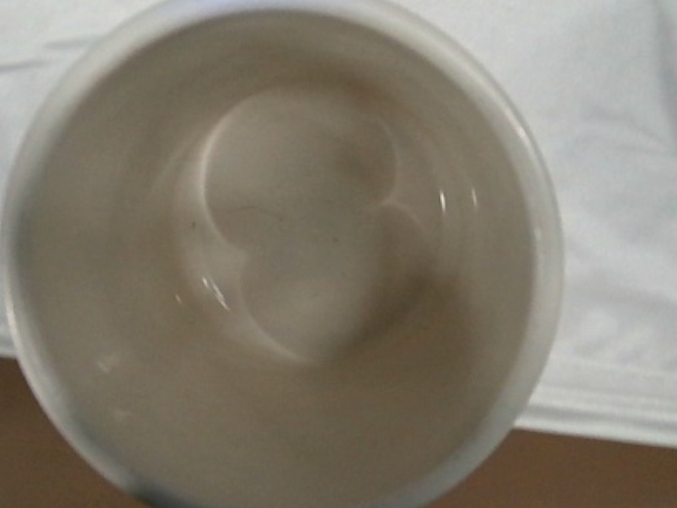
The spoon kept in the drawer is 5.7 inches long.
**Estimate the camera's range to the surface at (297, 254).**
6.8 inches

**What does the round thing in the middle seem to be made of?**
Glazed ceramic, by the look of it

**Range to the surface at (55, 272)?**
4.8 inches

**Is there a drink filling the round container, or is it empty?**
It looks empty

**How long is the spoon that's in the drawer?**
5.7 inches

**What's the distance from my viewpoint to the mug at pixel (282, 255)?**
6.8 inches

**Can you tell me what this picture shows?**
A view from above into a pale, shiny round cup, with white cloth behind it and a brown surface along the bottom.

